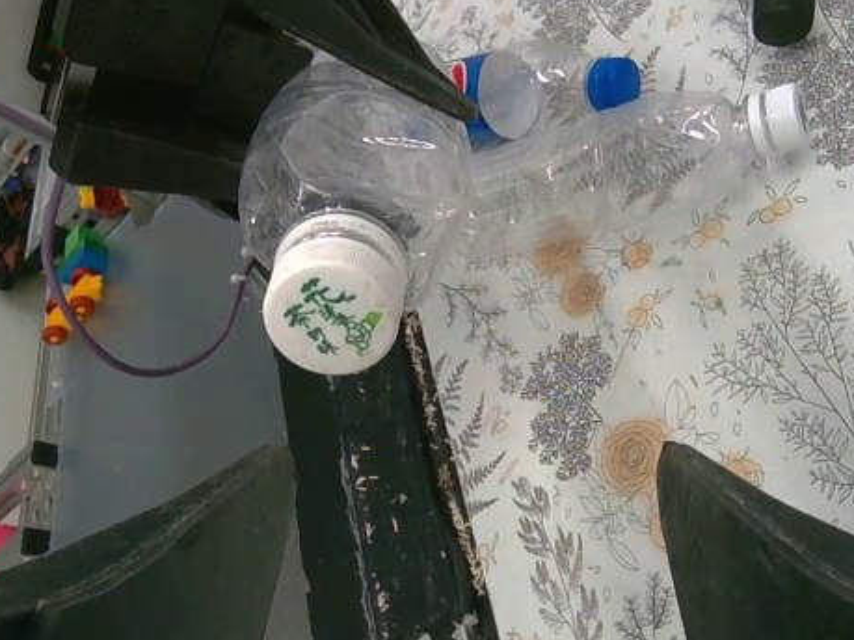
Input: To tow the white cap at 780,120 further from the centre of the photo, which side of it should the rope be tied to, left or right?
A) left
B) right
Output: B)
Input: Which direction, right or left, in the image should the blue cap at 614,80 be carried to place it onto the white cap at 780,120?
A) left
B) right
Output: B)
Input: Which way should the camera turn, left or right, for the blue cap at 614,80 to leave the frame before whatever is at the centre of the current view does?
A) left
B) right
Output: A)
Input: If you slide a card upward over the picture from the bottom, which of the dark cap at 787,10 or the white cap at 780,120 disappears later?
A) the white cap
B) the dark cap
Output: B)
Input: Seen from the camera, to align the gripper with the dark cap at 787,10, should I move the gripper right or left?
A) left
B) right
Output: B)
